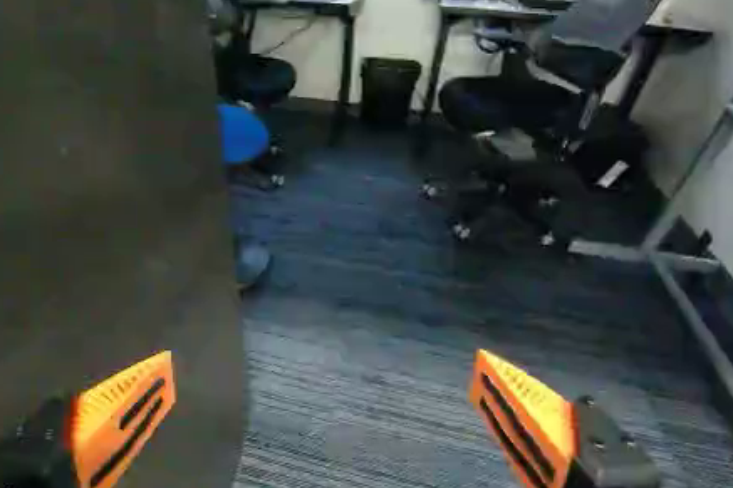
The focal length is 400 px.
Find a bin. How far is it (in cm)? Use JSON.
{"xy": [389, 91], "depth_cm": 250.1}
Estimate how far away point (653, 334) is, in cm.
134.3
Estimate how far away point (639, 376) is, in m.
1.213
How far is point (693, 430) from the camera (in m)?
1.080
